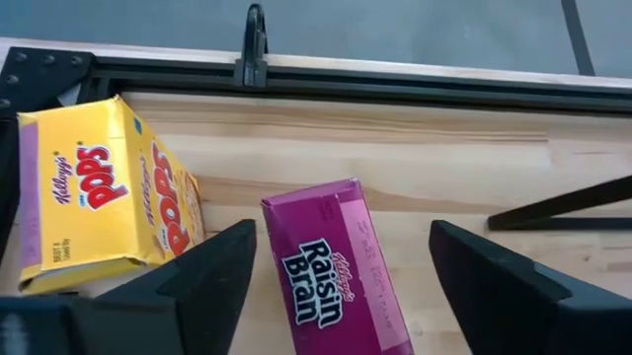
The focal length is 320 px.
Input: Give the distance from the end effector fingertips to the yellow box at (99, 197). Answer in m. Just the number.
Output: 0.093
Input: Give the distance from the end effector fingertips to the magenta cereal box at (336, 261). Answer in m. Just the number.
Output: 0.016
